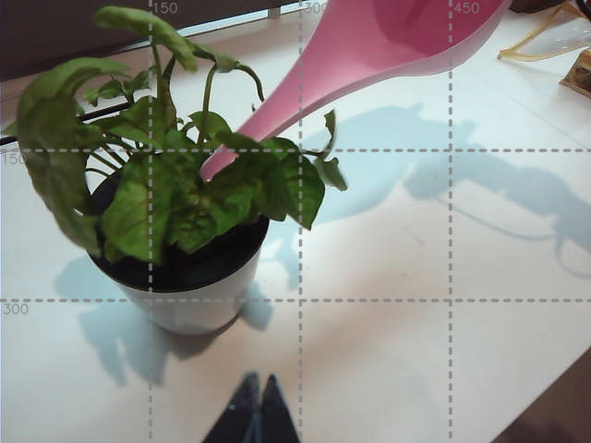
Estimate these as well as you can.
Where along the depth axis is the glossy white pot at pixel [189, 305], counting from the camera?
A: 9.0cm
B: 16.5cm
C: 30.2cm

C

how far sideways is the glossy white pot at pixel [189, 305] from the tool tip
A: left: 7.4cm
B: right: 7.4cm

A

